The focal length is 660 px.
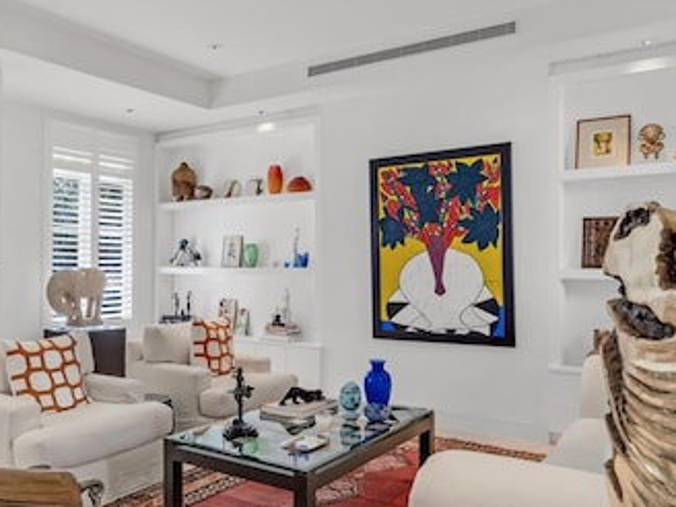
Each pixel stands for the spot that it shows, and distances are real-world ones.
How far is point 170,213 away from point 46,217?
5.05ft

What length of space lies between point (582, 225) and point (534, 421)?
146 centimetres

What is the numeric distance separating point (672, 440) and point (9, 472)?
3.91 feet

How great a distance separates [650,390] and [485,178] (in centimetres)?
469

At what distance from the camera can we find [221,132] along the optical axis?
21.4 ft

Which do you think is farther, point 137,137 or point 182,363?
point 137,137

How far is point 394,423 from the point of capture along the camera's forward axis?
357 centimetres

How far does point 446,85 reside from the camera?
5.52 meters

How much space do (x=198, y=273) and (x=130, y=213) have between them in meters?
0.93

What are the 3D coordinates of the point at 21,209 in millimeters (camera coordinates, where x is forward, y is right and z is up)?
(5542, -2790, 394)

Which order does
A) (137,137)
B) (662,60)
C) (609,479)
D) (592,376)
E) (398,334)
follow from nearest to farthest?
(609,479) → (592,376) → (662,60) → (398,334) → (137,137)

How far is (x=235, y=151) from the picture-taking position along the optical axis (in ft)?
22.1

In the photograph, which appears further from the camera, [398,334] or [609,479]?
[398,334]

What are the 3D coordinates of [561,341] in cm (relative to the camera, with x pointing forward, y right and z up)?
(501, 159, -65)

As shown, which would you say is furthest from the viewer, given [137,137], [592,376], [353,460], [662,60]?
[137,137]

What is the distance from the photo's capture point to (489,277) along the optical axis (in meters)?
5.24

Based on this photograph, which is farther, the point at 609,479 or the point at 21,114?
the point at 21,114

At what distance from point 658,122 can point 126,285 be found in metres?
4.74

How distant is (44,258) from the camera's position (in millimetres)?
5684

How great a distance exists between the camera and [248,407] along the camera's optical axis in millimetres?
4525

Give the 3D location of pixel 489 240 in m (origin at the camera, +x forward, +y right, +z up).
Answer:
(5.24, 1.12, 0.09)

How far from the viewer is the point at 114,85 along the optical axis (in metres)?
5.09

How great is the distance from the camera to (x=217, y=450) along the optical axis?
2.98 meters
